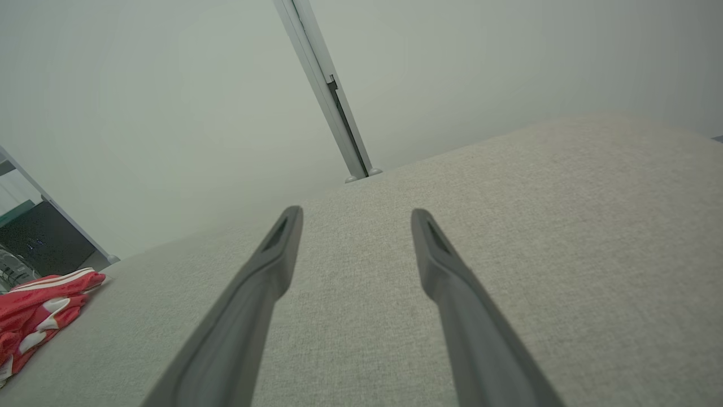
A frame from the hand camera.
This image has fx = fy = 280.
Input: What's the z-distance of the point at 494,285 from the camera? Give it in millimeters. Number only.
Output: 206
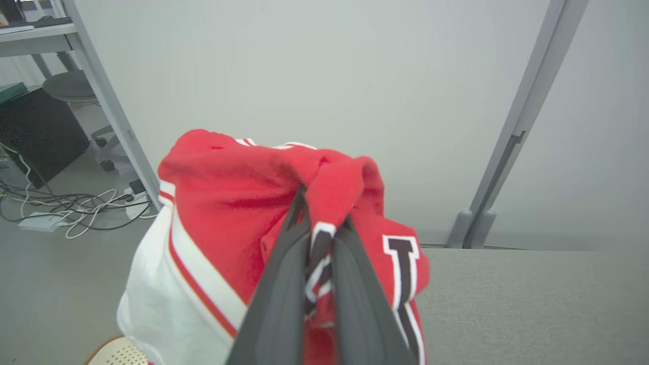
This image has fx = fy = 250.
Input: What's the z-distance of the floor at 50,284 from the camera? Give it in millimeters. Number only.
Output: 864
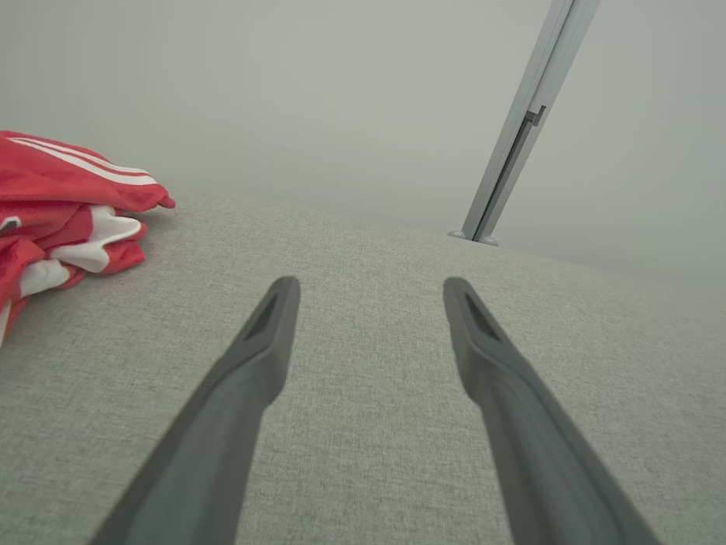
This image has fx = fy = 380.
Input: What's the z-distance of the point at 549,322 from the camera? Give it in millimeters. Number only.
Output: 330
